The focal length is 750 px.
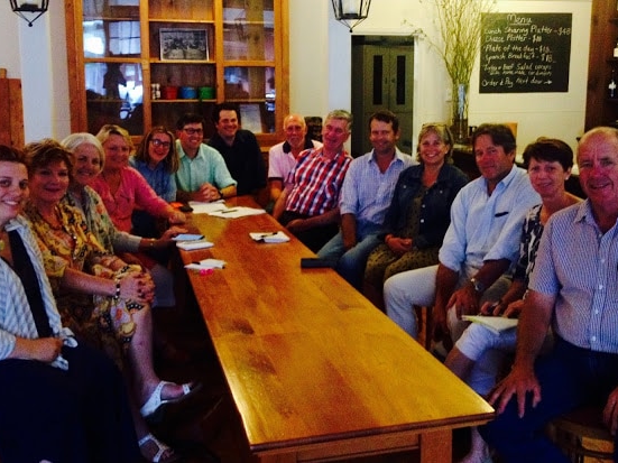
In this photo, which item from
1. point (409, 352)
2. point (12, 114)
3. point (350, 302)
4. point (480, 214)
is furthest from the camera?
point (12, 114)

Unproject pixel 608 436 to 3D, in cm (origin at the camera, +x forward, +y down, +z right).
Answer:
(209, 57, 83)

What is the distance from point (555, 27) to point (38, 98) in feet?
16.5

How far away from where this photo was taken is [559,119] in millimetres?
7709

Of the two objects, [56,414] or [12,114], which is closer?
[56,414]

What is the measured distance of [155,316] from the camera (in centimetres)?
422

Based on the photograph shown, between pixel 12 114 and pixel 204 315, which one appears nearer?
pixel 204 315

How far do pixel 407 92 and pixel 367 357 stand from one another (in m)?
5.51

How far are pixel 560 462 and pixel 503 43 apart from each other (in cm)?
589

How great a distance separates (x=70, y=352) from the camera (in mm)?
2429

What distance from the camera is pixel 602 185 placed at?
227cm

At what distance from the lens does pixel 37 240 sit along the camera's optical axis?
2.70m

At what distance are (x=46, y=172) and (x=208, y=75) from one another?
12.2ft

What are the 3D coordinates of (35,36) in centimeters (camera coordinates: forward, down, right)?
(513, -134, -188)

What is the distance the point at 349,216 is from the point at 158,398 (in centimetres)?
180

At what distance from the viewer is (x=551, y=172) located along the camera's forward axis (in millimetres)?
2732

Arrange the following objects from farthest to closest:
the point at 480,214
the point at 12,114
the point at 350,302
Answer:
the point at 12,114, the point at 480,214, the point at 350,302

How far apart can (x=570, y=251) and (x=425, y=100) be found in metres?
5.15

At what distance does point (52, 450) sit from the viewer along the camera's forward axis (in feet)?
6.95

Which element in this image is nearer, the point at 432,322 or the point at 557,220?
the point at 557,220

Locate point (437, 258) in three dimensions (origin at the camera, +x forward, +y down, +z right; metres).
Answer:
(3.63, 0.13, 0.62)

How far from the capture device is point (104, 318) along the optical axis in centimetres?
280

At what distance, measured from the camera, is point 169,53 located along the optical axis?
6172 millimetres
